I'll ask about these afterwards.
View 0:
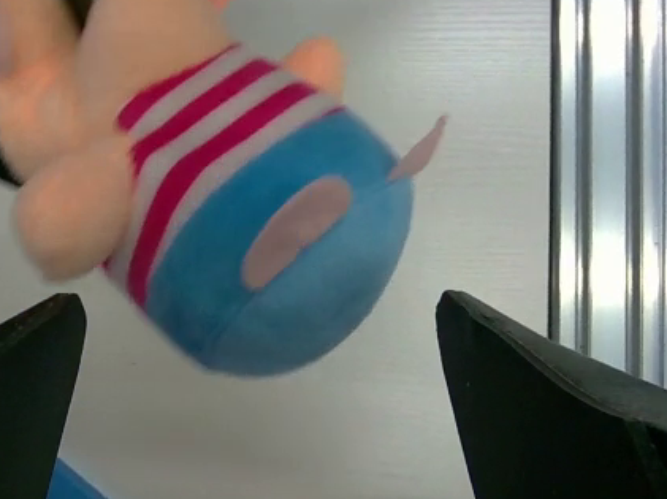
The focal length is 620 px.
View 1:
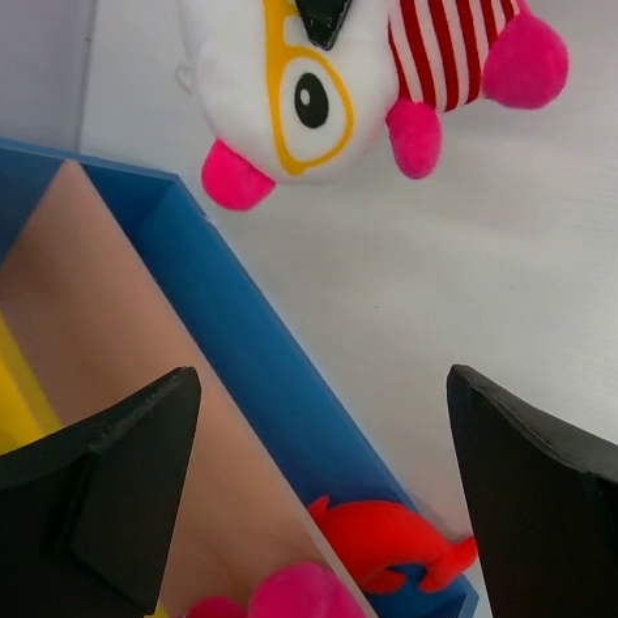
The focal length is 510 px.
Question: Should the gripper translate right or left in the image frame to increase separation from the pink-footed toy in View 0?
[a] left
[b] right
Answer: b

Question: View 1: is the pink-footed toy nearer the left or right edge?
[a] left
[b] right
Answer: b

